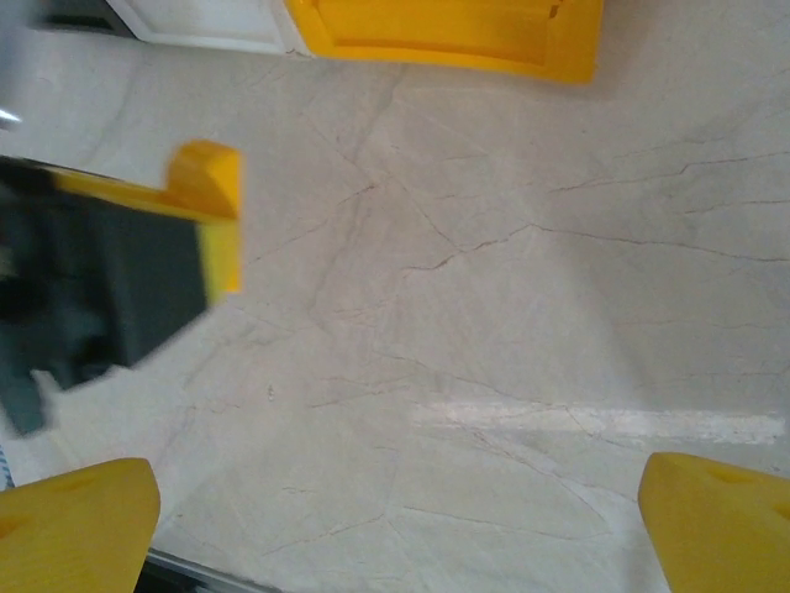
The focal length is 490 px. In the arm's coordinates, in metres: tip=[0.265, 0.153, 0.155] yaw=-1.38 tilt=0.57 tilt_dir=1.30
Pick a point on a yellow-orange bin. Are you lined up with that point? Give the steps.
Yellow-orange bin: at (444, 31)
Spot straight below the gripper: (556, 314)
Gap right in the image ≈ -0.038 m
Gap up in the image ≈ 0.111 m
Image right, in the arm's axes = (cos(yaw), sin(yaw)) = (cos(-1.38), sin(-1.38)) = (0.190, -0.982)
Image up, in the arm's axes = (-sin(yaw), cos(yaw)) = (0.982, 0.190)
Move = gap right × image right + gap up × image up = -0.038 × (0.190, -0.982) + 0.111 × (0.982, 0.190) = (0.102, 0.058) m
New position = tip + move = (0.265, 0.153) + (0.102, 0.058) = (0.367, 0.211) m
Distance to move = √(0.102² + 0.058²) = 0.117 m
Lined up (within 0.02 m)? 0.117 ≥ 0.02, so no
